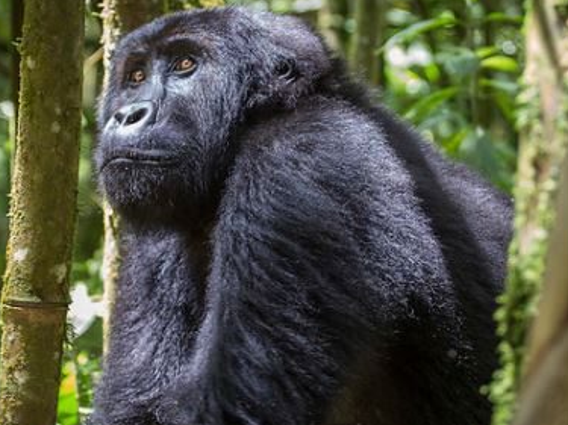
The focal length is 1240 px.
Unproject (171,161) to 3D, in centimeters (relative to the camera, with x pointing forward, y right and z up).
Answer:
(378, -34, 15)

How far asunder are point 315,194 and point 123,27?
130 cm

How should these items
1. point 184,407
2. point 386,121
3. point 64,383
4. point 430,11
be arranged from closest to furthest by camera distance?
point 184,407
point 386,121
point 64,383
point 430,11

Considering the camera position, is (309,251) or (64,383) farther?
(64,383)

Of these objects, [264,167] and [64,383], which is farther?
[64,383]

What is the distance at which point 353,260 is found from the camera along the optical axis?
331cm

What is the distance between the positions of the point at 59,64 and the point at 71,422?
1.94 meters

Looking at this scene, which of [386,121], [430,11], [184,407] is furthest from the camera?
[430,11]

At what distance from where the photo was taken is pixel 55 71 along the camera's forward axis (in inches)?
127

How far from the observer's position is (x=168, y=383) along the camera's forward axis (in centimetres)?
342

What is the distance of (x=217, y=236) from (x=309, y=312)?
382mm

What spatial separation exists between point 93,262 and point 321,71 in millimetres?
2530

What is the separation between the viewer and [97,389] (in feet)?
12.0

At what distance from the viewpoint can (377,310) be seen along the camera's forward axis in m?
3.33

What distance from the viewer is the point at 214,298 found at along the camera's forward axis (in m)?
3.26

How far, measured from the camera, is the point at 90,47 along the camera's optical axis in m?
7.86

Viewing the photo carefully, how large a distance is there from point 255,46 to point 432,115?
4.82ft

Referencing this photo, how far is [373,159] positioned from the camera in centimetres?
355

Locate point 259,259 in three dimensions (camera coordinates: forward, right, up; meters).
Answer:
(3.22, -0.06, -0.12)

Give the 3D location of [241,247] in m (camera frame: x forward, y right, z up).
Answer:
(3.26, -0.11, -0.09)

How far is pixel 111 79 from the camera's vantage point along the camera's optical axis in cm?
417

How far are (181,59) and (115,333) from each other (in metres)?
0.95
